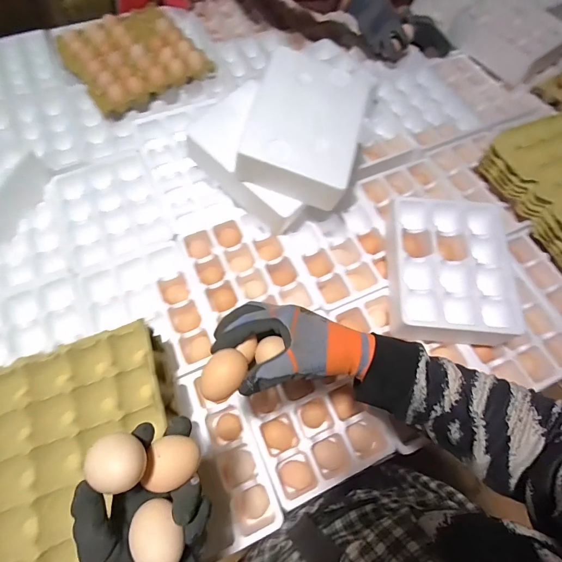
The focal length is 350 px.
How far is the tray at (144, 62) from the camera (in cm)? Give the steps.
Opposite edges: (55, 38), (214, 70)
Physical span ~ 38.6 cm
Span in pixels = sqrt((214 - 55)**2 + (70 - 38)**2) = 162 px
Distance = focal length * physical span / span in pixels = 350 * 38.6 / 162 = 83.4 cm
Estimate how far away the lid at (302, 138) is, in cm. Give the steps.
Opposite edges: (329, 65), (282, 194)
Physical span ~ 23.4 cm
Span in pixels = sqrt((329 - 282)**2 + (194 - 65)**2) = 137 px
Distance = focal length * physical span / span in pixels = 350 * 23.4 / 137 = 59.8 cm
